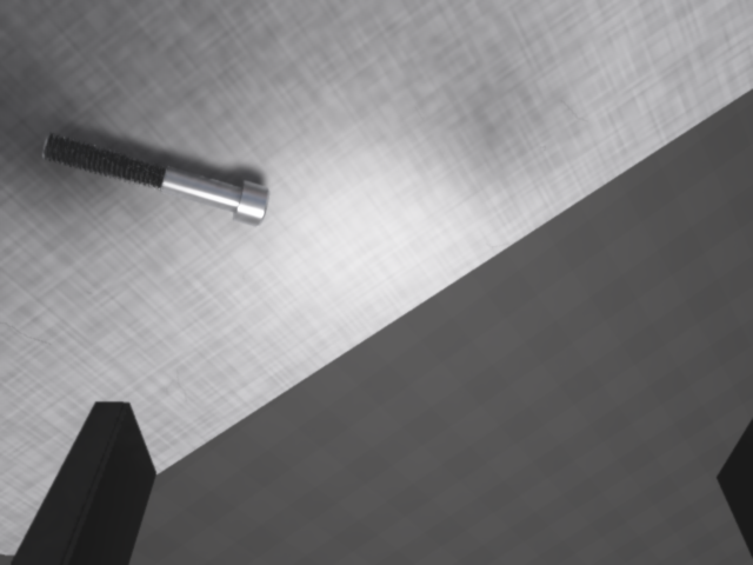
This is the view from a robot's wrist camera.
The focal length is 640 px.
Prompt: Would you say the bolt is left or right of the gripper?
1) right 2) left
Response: 2

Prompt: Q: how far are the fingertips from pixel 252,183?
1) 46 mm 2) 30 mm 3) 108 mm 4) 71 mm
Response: 4

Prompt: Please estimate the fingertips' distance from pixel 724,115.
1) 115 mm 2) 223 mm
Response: 1

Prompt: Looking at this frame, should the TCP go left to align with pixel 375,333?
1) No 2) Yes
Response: 2

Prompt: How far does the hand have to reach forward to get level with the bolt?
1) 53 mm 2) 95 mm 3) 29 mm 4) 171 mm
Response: 1

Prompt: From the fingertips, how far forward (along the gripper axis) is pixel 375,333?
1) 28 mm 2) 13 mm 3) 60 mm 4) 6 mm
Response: 3

